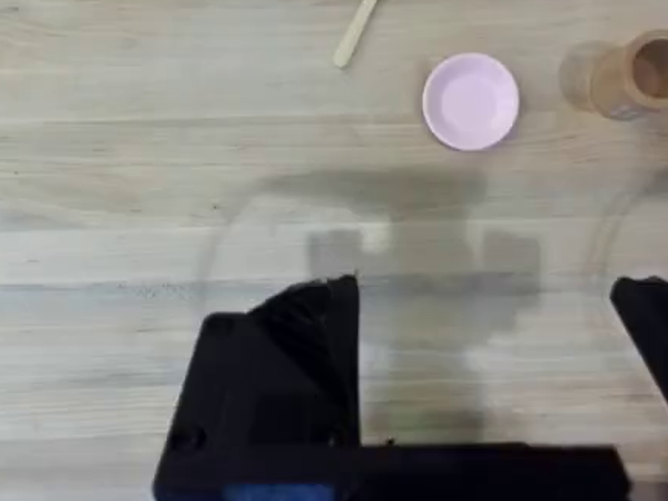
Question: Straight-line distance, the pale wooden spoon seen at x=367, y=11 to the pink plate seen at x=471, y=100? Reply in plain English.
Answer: As the crow flies, the pale wooden spoon seen at x=367, y=11 to the pink plate seen at x=471, y=100 is 11.4 cm.

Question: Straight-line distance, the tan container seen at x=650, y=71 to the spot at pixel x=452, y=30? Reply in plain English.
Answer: As the crow flies, the tan container seen at x=650, y=71 to the spot at pixel x=452, y=30 is 16.2 cm.

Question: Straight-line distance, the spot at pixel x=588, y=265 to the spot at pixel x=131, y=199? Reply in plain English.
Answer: As the crow flies, the spot at pixel x=588, y=265 to the spot at pixel x=131, y=199 is 39.5 cm.

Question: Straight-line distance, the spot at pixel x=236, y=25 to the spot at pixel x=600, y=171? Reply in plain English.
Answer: As the crow flies, the spot at pixel x=236, y=25 to the spot at pixel x=600, y=171 is 33.0 cm.

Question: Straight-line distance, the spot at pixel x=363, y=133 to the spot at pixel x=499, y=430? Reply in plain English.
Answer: As the crow flies, the spot at pixel x=363, y=133 to the spot at pixel x=499, y=430 is 28.4 cm.

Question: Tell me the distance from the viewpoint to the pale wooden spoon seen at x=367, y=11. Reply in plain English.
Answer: From the lens, the pale wooden spoon seen at x=367, y=11 is about 46.6 cm away.

